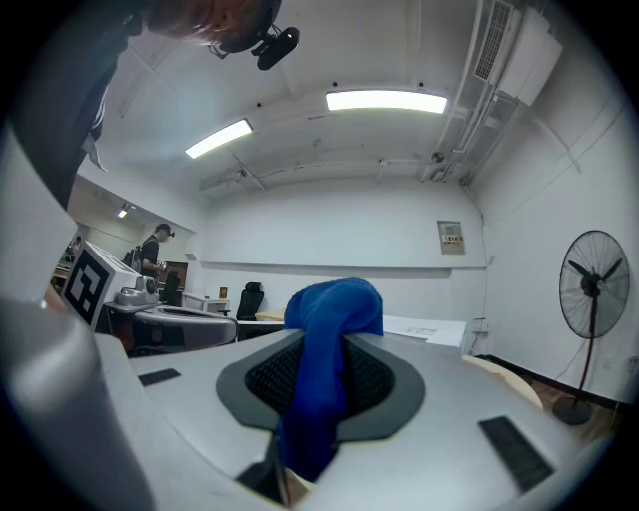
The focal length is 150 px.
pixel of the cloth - [324, 370]
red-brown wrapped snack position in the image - Red-brown wrapped snack not found
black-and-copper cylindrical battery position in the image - No black-and-copper cylindrical battery in view
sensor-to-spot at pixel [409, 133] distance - 153 centimeters
